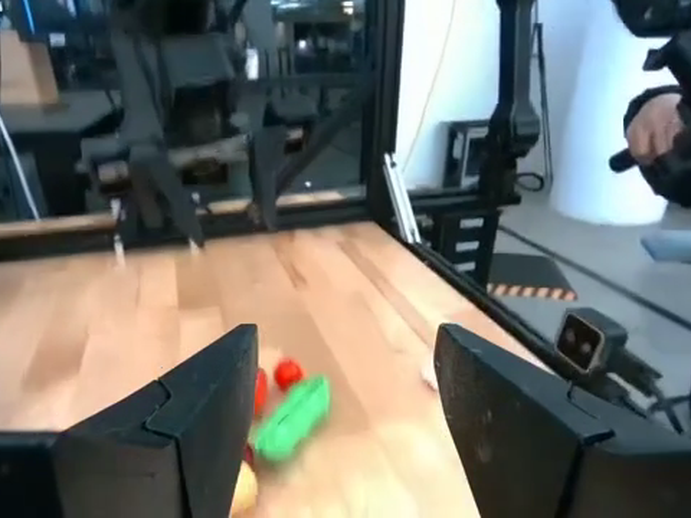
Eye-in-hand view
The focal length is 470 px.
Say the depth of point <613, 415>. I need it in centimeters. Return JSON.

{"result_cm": 6.7}

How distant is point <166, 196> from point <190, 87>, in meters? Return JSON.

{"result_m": 0.081}

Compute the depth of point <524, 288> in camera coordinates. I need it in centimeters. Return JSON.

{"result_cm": 228.1}

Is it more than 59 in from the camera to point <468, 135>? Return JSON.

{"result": true}

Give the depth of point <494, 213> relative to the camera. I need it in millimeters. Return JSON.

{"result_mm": 856}

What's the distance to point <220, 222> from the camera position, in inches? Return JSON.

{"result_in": 27.9}

